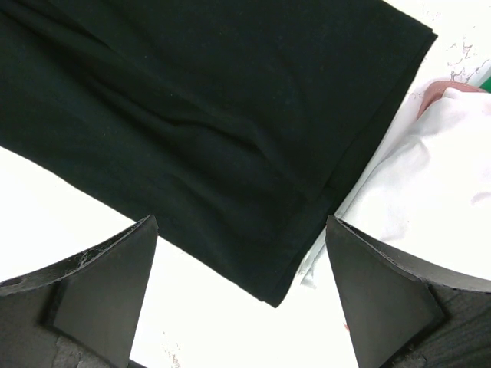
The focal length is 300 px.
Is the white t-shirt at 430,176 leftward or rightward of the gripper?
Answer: right
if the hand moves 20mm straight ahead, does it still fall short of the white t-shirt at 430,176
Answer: yes
